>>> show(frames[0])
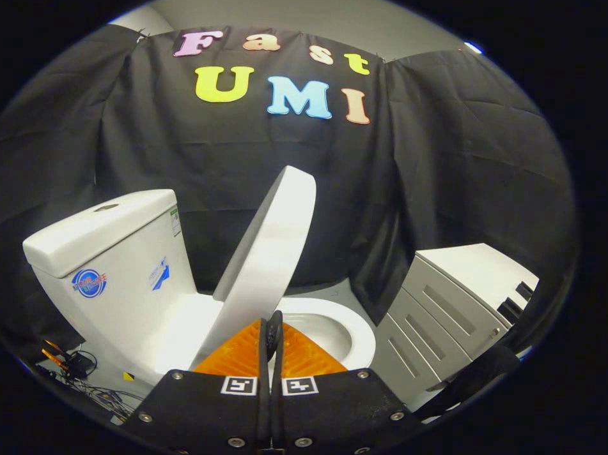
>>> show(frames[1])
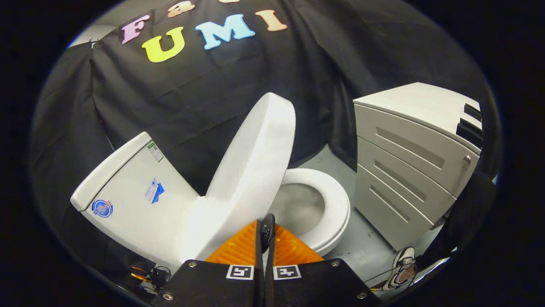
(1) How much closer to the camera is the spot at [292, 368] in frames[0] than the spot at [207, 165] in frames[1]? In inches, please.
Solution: 39.2
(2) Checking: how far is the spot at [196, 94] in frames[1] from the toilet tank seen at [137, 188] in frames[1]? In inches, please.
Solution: 33.3
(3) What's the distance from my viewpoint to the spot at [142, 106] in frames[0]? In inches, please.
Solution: 26.6
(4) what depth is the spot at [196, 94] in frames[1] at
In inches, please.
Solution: 35.4
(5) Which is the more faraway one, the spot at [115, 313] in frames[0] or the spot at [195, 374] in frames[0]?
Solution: spot at [115, 313] in frames[0]
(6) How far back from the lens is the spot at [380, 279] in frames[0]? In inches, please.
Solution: 48.3
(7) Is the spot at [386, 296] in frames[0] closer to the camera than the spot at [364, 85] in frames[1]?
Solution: no
